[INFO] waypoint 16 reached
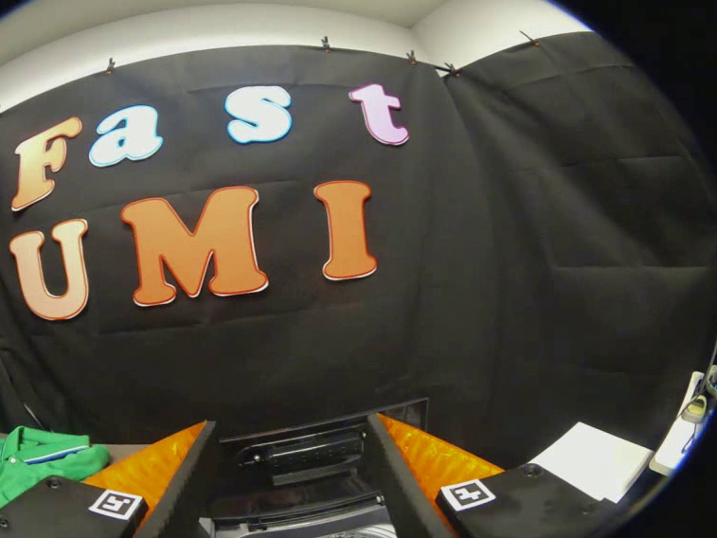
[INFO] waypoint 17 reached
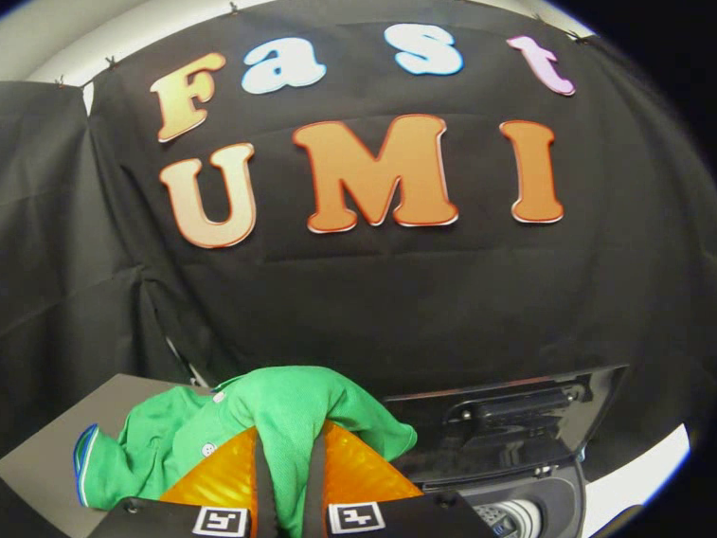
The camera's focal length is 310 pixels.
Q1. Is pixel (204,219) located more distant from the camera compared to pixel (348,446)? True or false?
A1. true

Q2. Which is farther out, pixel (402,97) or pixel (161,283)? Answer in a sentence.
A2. In terms of distance to the camera, between pixel (402,97) and pixel (161,283) the larger belongs to pixel (161,283).

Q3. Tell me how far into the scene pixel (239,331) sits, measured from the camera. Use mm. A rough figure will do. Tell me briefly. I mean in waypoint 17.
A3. The distance between the lens and pixel (239,331) is 946 mm.

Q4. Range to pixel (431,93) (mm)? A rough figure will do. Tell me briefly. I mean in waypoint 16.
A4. The depth at pixel (431,93) is 1059 mm.

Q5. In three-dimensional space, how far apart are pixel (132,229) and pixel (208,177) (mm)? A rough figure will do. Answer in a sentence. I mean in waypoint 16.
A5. Taking depth into account, pixel (132,229) and pixel (208,177) are 276 mm apart.

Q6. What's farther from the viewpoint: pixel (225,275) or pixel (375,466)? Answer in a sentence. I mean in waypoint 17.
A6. Of pixel (225,275) and pixel (375,466), the camera is farther from pixel (225,275).

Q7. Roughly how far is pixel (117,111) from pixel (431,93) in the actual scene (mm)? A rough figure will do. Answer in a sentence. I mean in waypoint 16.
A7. The direct distance between pixel (117,111) and pixel (431,93) works out to 1160 mm.

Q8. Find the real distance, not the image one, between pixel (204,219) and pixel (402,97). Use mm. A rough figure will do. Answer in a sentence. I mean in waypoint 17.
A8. Pixel (402,97) lies at a distance from pixel (204,219) of about 695 mm.

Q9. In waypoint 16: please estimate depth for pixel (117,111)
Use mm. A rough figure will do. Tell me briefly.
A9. The range from the camera to pixel (117,111) is 659 mm.

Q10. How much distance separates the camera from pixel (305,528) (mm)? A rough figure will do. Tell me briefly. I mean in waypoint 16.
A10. Pixel (305,528) appears at a camera distance of 299 mm.

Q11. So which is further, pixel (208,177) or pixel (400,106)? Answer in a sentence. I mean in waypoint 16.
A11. Of pixel (208,177) and pixel (400,106), the one farther from the camera is pixel (400,106).

